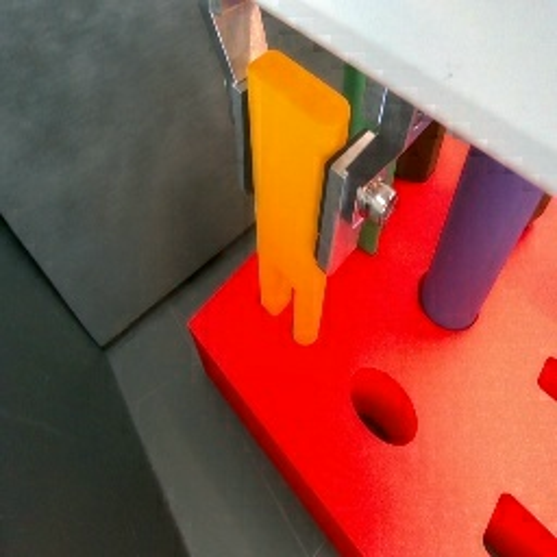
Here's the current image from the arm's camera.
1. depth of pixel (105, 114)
Approximately 25.5 cm.
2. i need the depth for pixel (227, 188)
Approximately 30.2 cm.
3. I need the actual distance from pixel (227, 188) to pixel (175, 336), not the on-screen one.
Approximately 10.6 cm.
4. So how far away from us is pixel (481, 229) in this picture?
Approximately 15.5 cm.
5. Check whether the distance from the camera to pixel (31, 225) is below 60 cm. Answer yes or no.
Yes.
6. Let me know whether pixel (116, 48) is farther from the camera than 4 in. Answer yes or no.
Yes.
